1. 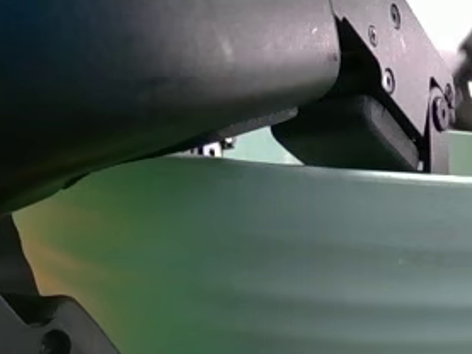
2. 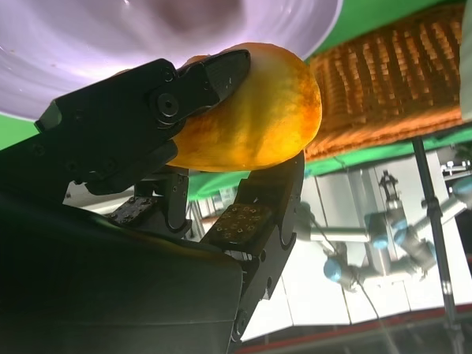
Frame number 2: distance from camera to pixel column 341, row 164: 99.3 centimetres
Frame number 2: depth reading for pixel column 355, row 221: 177.5 centimetres
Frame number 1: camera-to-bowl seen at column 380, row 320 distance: 9.4 centimetres
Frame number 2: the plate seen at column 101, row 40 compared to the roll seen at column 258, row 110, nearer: The roll
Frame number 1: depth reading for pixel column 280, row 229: 9.2 centimetres
